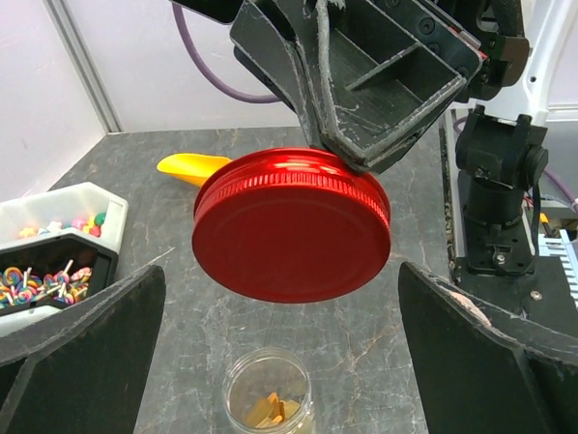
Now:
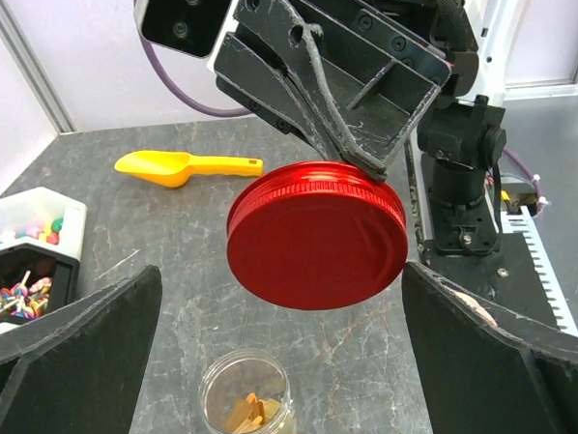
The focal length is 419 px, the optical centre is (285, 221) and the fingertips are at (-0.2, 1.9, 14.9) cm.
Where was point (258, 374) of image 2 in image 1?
[281, 376]
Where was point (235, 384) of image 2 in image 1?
[258, 384]
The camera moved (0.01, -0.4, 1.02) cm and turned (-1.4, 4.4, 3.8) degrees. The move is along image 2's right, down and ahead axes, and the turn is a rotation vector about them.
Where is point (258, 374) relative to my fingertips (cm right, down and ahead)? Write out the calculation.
Same point in image 1: (281, 376)
Lens distortion: small
With the camera's turn undone = (281, 376) rotated by (1.4, -4.4, -3.8) degrees = (259, 366)
Disparity in y = 366 - 374 = -8 px, too small to triangulate
Estimated depth ~ 32.1 cm
Right of the camera = (x - centre x) * depth / focal length = (258 - 285) * 32.1 / 419 = -2.1 cm
Down from the camera = (y - centre y) * depth / focal length = (374 - 221) * 32.1 / 419 = 11.7 cm
From the fingertips = (right, down, depth) - fingertips = (-2.1, 11.7, 32.1) - (-0.2, 1.9, 14.9) = (-1.9, 9.8, 17.2) cm
If I closed now, would that point be between the fingertips? no
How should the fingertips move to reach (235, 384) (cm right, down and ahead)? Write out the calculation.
Same point in image 1: (258, 384)
Lens distortion: small
With the camera's turn undone = (258, 384) rotated by (1.4, -4.4, -3.8) degrees = (236, 376)
Disparity in y = 376 - 384 = -8 px, too small to triangulate
Estimated depth ~ 31.9 cm
Right of the camera = (x - centre x) * depth / focal length = (235 - 285) * 31.9 / 419 = -3.8 cm
Down from the camera = (y - centre y) * depth / focal length = (384 - 221) * 31.9 / 419 = 12.4 cm
From the fingertips = (right, down, depth) - fingertips = (-3.8, 12.4, 31.9) - (-0.2, 1.9, 14.9) = (-3.6, 10.5, 17.0) cm
If I closed now, would that point be between the fingertips? no
